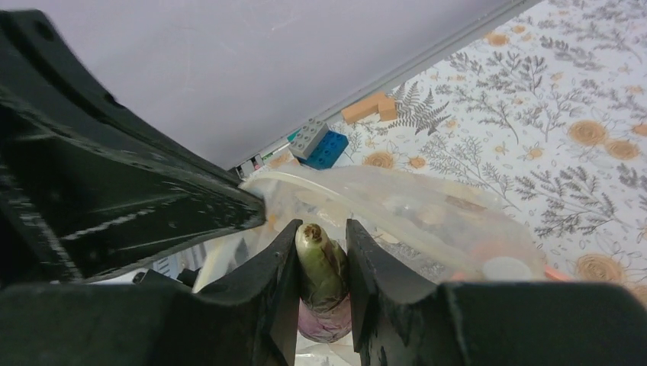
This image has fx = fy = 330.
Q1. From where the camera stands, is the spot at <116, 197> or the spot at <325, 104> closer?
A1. the spot at <116, 197>

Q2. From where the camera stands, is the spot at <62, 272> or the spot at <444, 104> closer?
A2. the spot at <62, 272>

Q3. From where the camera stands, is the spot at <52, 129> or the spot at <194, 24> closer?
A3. the spot at <52, 129>

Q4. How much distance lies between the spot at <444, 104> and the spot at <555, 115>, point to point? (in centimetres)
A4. approximately 14.5 cm

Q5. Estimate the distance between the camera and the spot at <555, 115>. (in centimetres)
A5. approximately 43.6 cm

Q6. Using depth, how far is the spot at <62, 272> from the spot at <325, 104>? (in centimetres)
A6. approximately 55.0 cm

